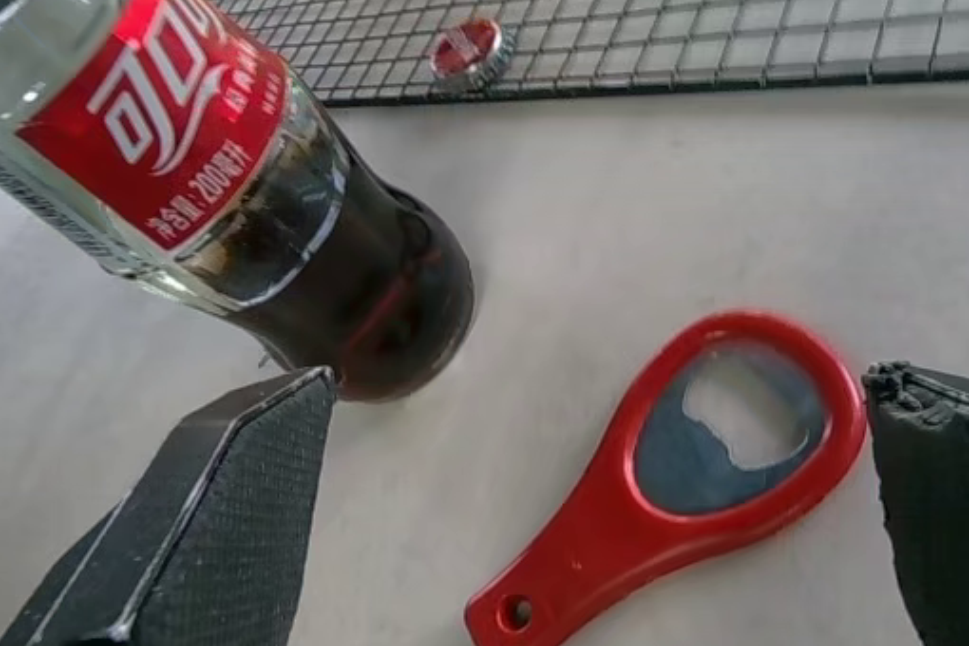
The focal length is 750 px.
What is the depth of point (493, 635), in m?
0.148
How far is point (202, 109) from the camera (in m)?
0.138
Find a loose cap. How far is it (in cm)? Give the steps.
Position in the image: (470, 50)
Edge pixels: (433, 73), (505, 40)
Size in pixels = √((505 − 433)² + (73 − 40)²) = 79 px
Physical size ≈ 2.6 cm
Depth = focal length × physical size ÷ size in pixels = 750 × 2.6 ÷ 79 = 24.7 cm
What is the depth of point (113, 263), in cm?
15.2
